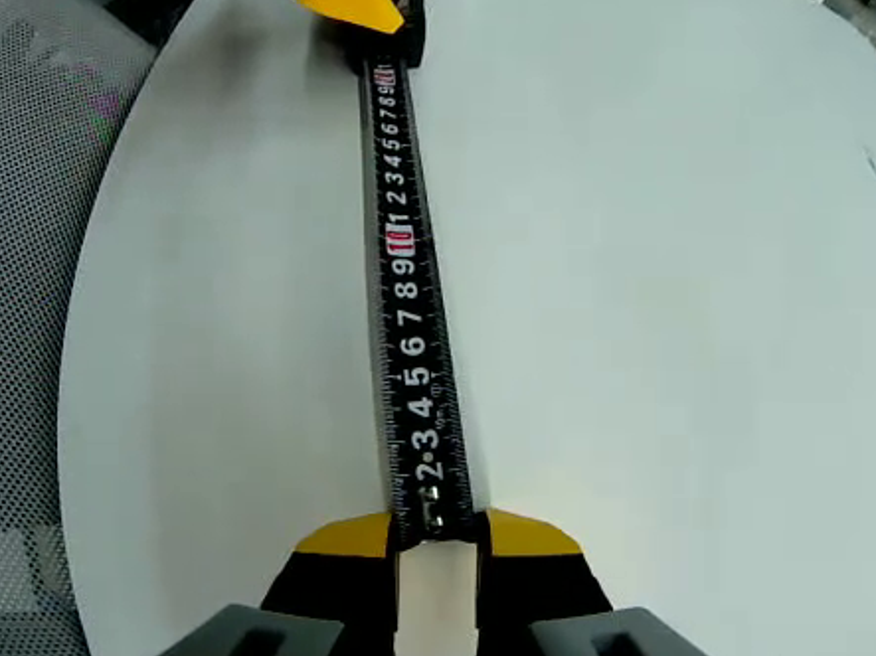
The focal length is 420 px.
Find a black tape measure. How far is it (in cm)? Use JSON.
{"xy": [432, 508], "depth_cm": 10.6}
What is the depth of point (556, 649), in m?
0.046
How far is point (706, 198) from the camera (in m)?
0.165
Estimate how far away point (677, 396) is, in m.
0.135
